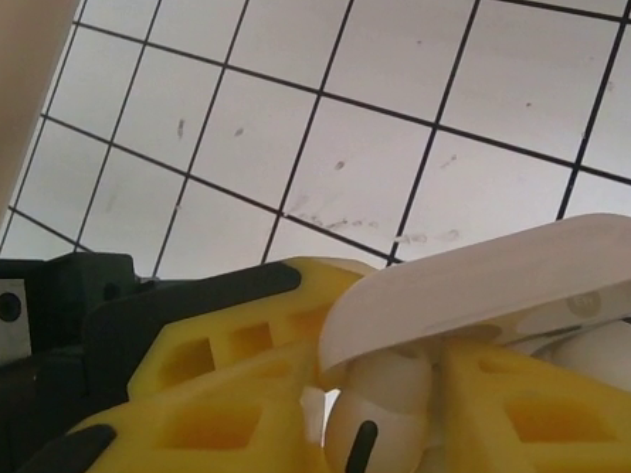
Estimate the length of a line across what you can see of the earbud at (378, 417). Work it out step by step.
Actual span ~ 1.5 cm
Edges: (331, 414), (427, 422)
Span in the image = sqrt((427 - 331)**2 + (422 - 414)**2) = 96 px
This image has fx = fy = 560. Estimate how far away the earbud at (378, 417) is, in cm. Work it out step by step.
Distance from the camera = focal length * actual span / span in the image = 560 * 1.5 / 96 = 8.8 cm
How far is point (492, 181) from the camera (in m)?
0.38
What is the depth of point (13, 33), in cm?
58.7
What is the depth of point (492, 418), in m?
0.06
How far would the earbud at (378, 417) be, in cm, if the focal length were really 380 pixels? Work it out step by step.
Distance from the camera = focal length * actual span / span in the image = 380 * 1.5 / 96 = 5.9 cm
